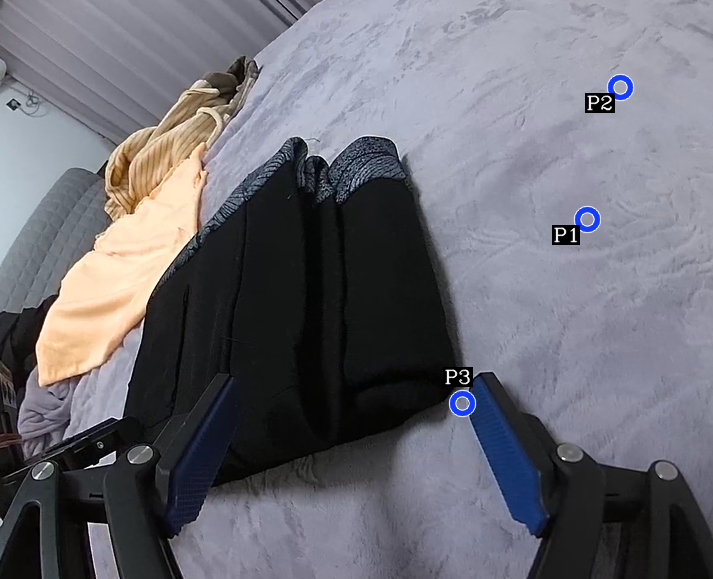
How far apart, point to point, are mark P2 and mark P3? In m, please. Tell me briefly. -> About 0.190 m.
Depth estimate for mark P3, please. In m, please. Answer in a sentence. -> Mark P3 sits about 0.133 m away.
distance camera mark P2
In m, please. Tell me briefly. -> Roughly 0.147 m from the viewpoint.
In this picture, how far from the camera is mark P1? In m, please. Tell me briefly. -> Depth: 0.127 m.
